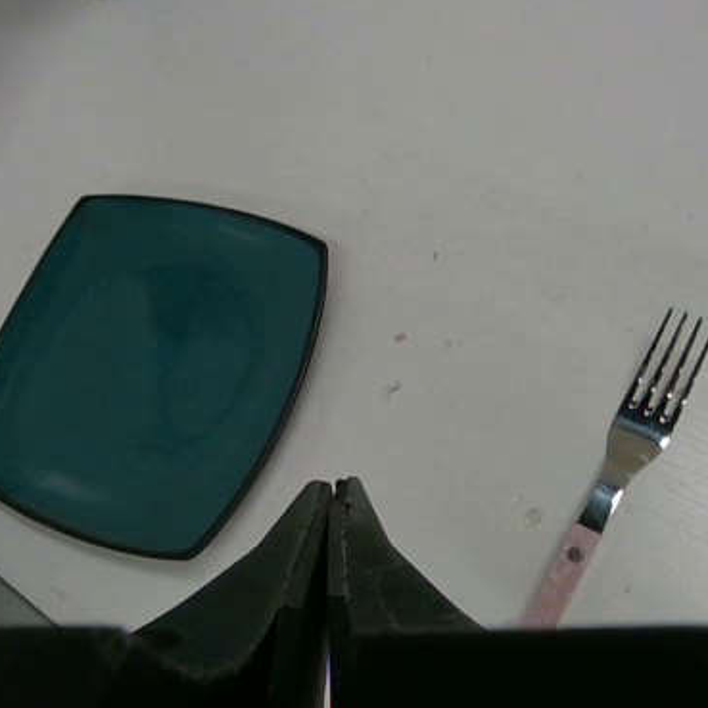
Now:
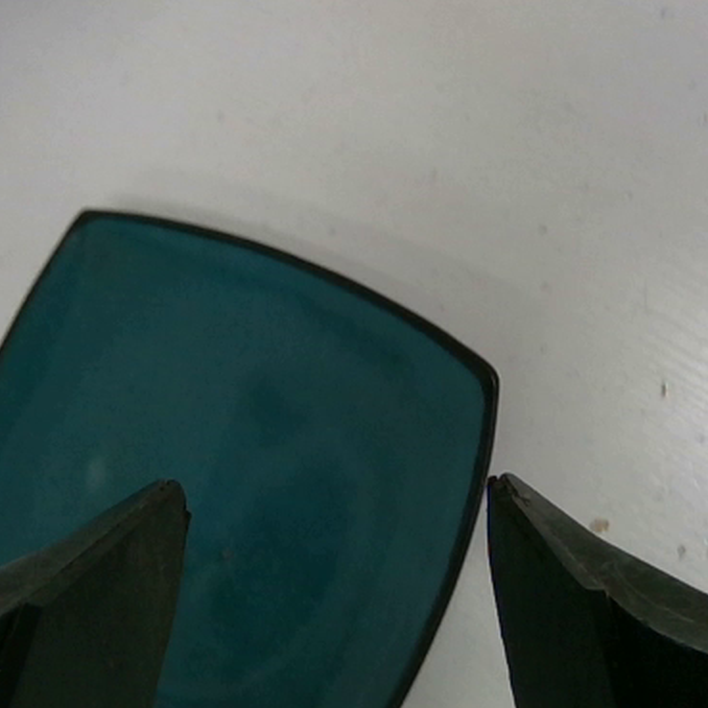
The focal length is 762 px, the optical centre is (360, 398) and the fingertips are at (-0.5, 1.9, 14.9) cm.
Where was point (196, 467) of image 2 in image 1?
[151, 322]
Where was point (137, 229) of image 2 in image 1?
[118, 202]
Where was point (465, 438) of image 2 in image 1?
[309, 286]
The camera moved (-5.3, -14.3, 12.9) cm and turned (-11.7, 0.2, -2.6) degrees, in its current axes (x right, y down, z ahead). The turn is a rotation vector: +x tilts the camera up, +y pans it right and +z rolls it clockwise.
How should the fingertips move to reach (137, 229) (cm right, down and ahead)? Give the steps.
In image 1: (118, 202)
Lens distortion: small
With the camera's turn undone = (118, 202) rotated by (11.7, -0.2, 2.6) degrees = (109, 12)
Shift in y = 12 - 229 = -217 px
Pixels from centre = 12 - 398 = -386 px
Depth = (focal length * move down - pixels from centre * move ahead) / shift = (762 * (-14.3) - (-386) * 12.9) / (-217) = (-10896.6 - (-4979.4)) / (-217) = -5917.2 / (-217) = 27.3 cm
Right of the camera = (x - centre x) * depth / focal length = (137 - 360) * 27.3 / 762 = -8.0 cm
Down from the camera = (y - centre y) * depth / focal length = (229 - 398) * 27.3 / 762 = -6.1 cm
From the fingertips = (right, down, depth) - fingertips = (-8.0, -6.1, 27.3) - (-0.5, 1.9, 14.9) = (-7.5, -8.0, 12.4) cm
Between the fingers? no
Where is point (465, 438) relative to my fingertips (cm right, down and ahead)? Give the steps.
In image 1: (309, 286)
Lens distortion: small
With the camera's turn undone = (309, 286) rotated by (11.7, -0.2, 2.6) degrees = (313, 117)
Shift in y = 117 - 438 = -321 px
Pixels from centre = 117 - 398 = -281 px
Depth = (focal length * move down - pixels from centre * move ahead) / shift = (762 * (-14.3) - (-281) * 12.9) / (-321) = (-10896.6 - (-3624.9)) / (-321) = -7271.7 / (-321) = 22.7 cm
Right of the camera = (x - centre x) * depth / focal length = (465 - 360) * 22.7 / 762 = 3.1 cm
Down from the camera = (y - centre y) * depth / focal length = (438 - 398) * 22.7 / 762 = 1.2 cm
From the fingertips = (right, down, depth) - fingertips = (3.1, 1.2, 22.7) - (-0.5, 1.9, 14.9) = (3.6, -0.7, 7.8) cm
Between the fingers? no
